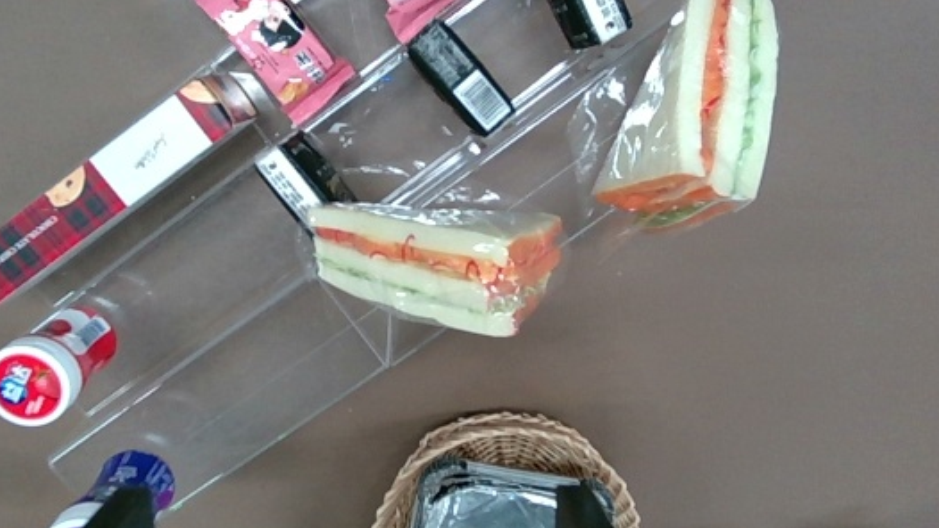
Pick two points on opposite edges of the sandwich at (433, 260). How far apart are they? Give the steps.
Real size ≈ 6.1 cm
Endpoints: (430, 322), (436, 210)
Apparent size = √((436 - 430)² + (322 - 210)²) = 112 px
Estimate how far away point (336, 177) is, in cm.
45.4
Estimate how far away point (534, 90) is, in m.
0.547
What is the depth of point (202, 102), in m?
0.447
